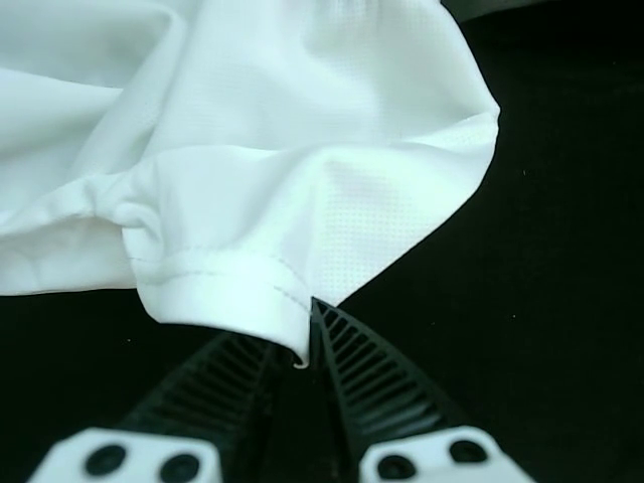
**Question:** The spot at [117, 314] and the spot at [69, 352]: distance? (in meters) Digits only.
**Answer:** 0.029

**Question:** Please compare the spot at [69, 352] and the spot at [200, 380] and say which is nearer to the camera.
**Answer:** spot at [200, 380]

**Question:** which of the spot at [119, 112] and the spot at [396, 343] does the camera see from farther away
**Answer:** spot at [396, 343]

